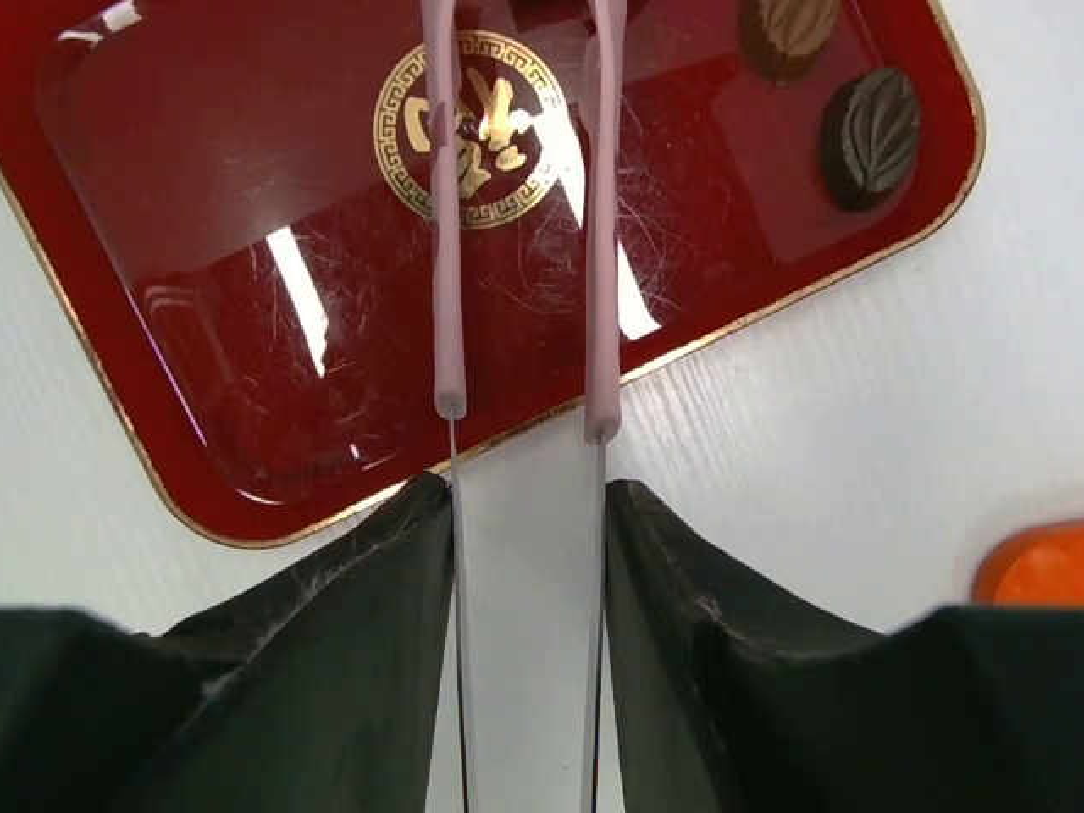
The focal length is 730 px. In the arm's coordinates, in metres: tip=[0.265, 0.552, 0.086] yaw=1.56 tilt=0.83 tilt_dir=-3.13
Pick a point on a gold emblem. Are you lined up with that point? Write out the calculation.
Gold emblem: at (512, 100)
Going straight down, the gripper lands at: (536, 457)
Gap right in the image ≈ -0.008 m
Gap up in the image ≈ 0.101 m
Image right, in the arm's axes = (cos(yaw), sin(yaw)) = (cos(1.56), sin(1.56)) = (0.011, 1.000)
Image up, in the arm's axes = (-sin(yaw), cos(yaw)) = (-1.000, 0.011)
Move = gap right × image right + gap up × image up = -0.008 × (0.011, 1.000) + 0.101 × (-1.000, 0.011) = (-0.101, -0.007) m
New position = tip + move = (0.265, 0.552) + (-0.101, -0.007) = (0.164, 0.545) m
Distance to move = √((-0.101)² + (-0.007)²) = 0.101 m
Lined up (within 0.02 m)? 0.101 ≥ 0.02, so no
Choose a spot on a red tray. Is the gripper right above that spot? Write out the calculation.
Red tray: at (193, 126)
Going straight down, the gripper lands at: (536, 457)
Gap right in the image ≈ -0.099 m
Gap up in the image ≈ 0.095 m
Image right, in the arm's axes = (cos(yaw), sin(yaw)) = (cos(1.56), sin(1.56)) = (0.011, 1.000)
Image up, in the arm's axes = (-sin(yaw), cos(yaw)) = (-1.000, 0.011)
Move = gap right × image right + gap up × image up = -0.099 × (0.011, 1.000) + 0.095 × (-1.000, 0.011) = (-0.096, -0.098) m
New position = tip + move = (0.265, 0.552) + (-0.096, -0.098) = (0.169, 0.454) m
Distance to move = √((-0.096)² + (-0.098)²) = 0.137 m
Lined up (within 0.02 m)? 0.137 ≥ 0.02, so no
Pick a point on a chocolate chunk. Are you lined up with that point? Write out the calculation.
Chocolate chunk: at (871, 114)
Going straight down, the gripper lands at: (536, 457)
Gap right in the image ≈ 0.087 m
Gap up in the image ≈ 0.093 m
Image right, in the arm's axes = (cos(yaw), sin(yaw)) = (cos(1.56), sin(1.56)) = (0.011, 1.000)
Image up, in the arm's axes = (-sin(yaw), cos(yaw)) = (-1.000, 0.011)
Move = gap right × image right + gap up × image up = 0.087 × (0.011, 1.000) + 0.093 × (-1.000, 0.011) = (-0.092, 0.088) m
New position = tip + move = (0.265, 0.552) + (-0.092, 0.088) = (0.173, 0.640) m
Distance to move = √((-0.092)² + 0.088²) = 0.127 m
Lined up (within 0.02 m)? 0.127 ≥ 0.02, so no
